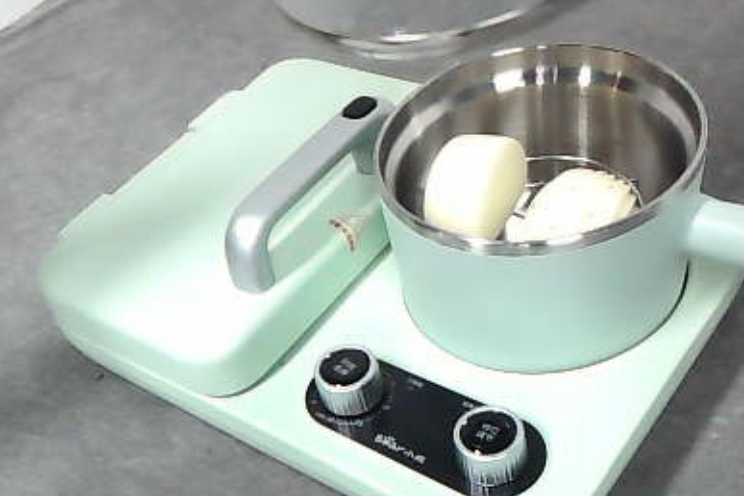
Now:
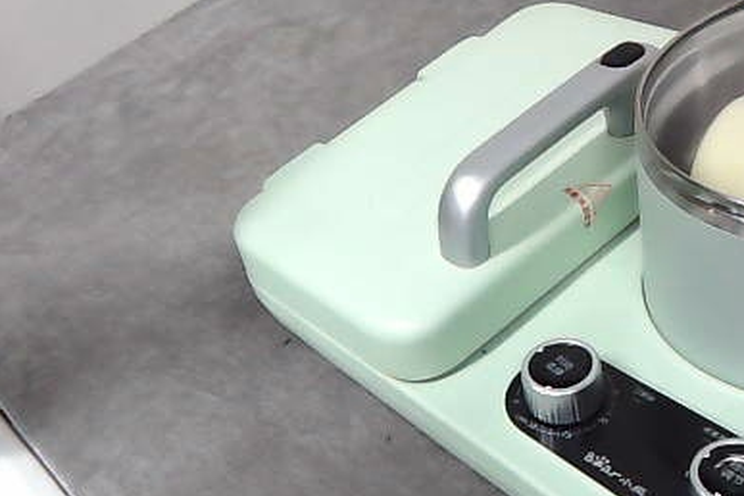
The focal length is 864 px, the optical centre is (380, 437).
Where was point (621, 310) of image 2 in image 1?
[390, 315]
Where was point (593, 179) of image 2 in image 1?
[351, 211]
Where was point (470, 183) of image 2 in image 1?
[248, 224]
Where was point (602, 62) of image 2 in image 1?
[344, 114]
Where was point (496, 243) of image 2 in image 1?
[279, 270]
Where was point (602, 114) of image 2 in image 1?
[351, 157]
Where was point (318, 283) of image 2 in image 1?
[125, 321]
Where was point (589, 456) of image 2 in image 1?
[378, 437]
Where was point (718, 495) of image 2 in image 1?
[477, 451]
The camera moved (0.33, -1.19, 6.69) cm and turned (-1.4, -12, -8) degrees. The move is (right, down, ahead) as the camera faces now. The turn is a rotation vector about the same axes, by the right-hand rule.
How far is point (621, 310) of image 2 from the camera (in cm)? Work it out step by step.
Same point in image 1: (390, 315)
Lens distortion: small
With the camera's turn undone = (390, 315) rotated by (1.4, 12, 8) degrees = (593, 305)
Disparity in x = 593 - 621 = -28 px
Pixels from centre = 593 - 380 = 213 px
Depth = (focal length * move right - pixels from centre * move ahead) / disparity = (864 * 0.33 - 213 * 6.69) / (-28) = (285.12 - 1424.97) / (-28) = -1139.85 / (-28) = 40.7 cm
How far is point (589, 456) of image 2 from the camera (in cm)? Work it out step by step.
Same point in image 1: (378, 437)
Lens distortion: small
With the camera's turn undone = (378, 437) rotated by (1.4, 12, 8) degrees = (563, 428)
Disparity in y = 428 - 456 = -28 px
Pixels from centre = 428 - 437 = -9 px
Depth = (focal length * move down - pixels from centre * move ahead) / disparity = (864 * (-1.19) - (-9) * 6.69) / (-28) = (-1028.16 - (-60.21)) / (-28) = -967.95 / (-28) = 34.6 cm
